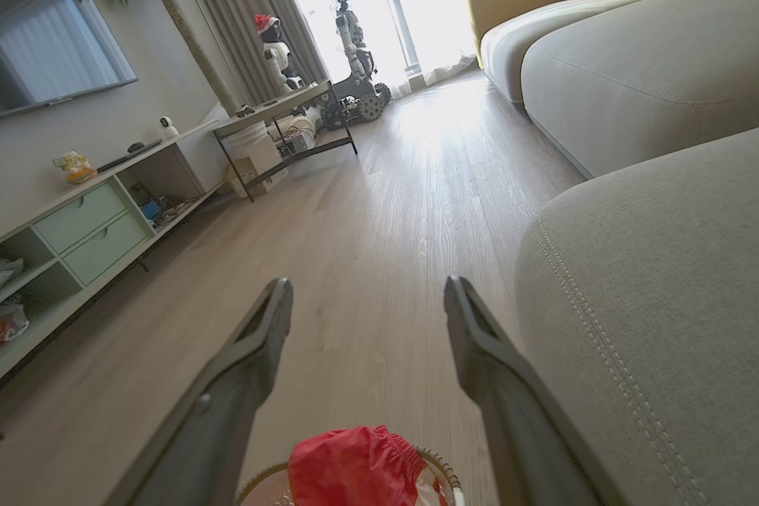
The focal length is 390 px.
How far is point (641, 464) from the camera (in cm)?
21.2
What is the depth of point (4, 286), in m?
1.415
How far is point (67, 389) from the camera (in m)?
1.278
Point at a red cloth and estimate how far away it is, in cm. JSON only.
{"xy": [357, 466], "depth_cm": 45.1}
